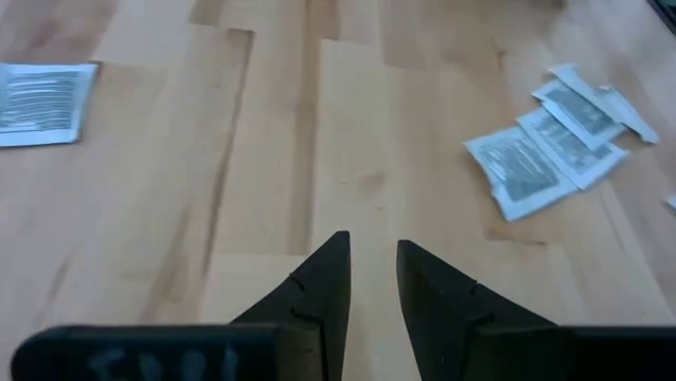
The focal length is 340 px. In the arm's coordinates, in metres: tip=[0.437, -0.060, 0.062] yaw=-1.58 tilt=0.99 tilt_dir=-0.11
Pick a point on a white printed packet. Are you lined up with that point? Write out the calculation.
White printed packet: at (529, 184)
Spot straight below the gripper: (349, 299)
Error right in the image ~ 0.101 m
Error up in the image ~ 0.066 m
Image right, in the arm's axes = (cos(yaw), sin(yaw)) = (cos(-1.58), sin(-1.58)) = (-0.009, -1.000)
Image up, in the arm's axes = (-sin(yaw), cos(yaw)) = (1.000, -0.009)
Move = error right * image right + error up * image up = 0.101 * (-0.009, -1.000) + 0.066 * (1.000, -0.009) = (0.065, -0.102) m
New position = tip + move = (0.437, -0.060) + (0.065, -0.102) = (0.502, -0.162) m
Distance to move = sqrt(0.065**2 + (-0.102)**2) = 0.121 m
Lined up (within 0.02 m)? 0.121 >= 0.02, so no
